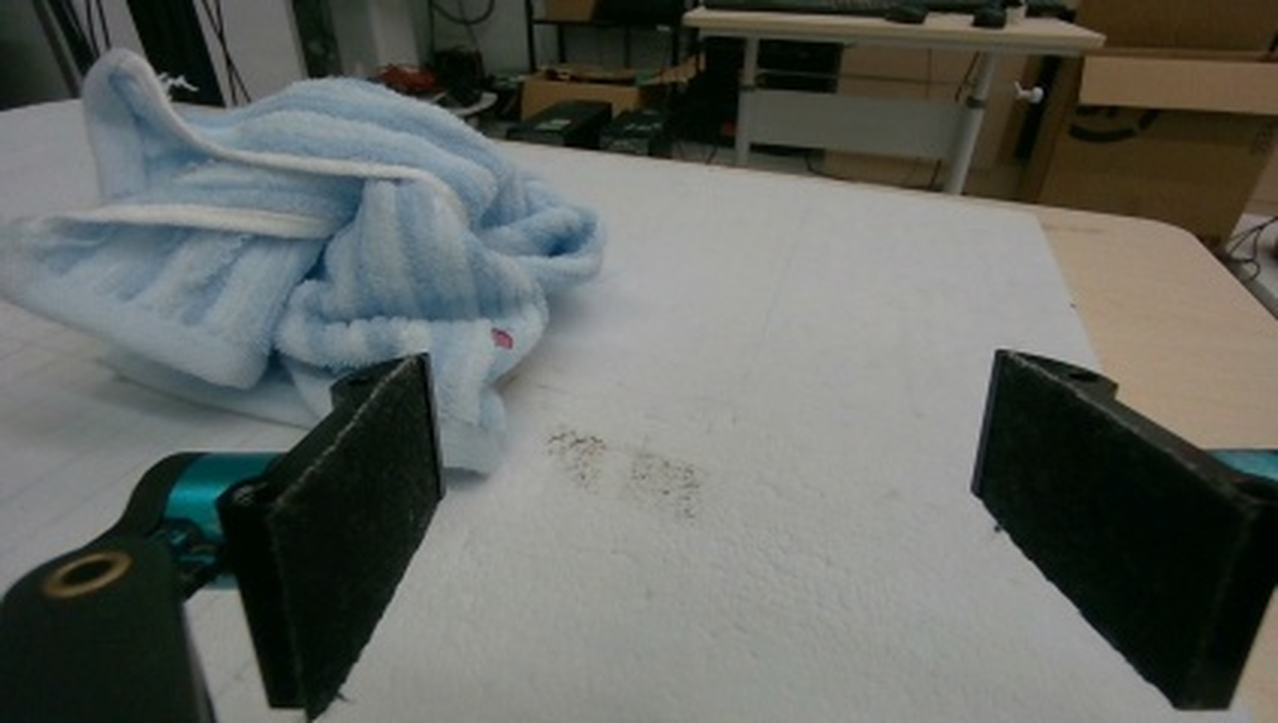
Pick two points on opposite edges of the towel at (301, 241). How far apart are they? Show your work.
True size ≈ 11.6 cm
Opposite edges: (252, 413), (348, 80)
Size in pixels = sqrt((348 - 252)^2 + (413 - 80)^2) = 347 px
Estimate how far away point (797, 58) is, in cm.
236.4
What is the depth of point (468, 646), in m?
0.141
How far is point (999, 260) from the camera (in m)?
0.317
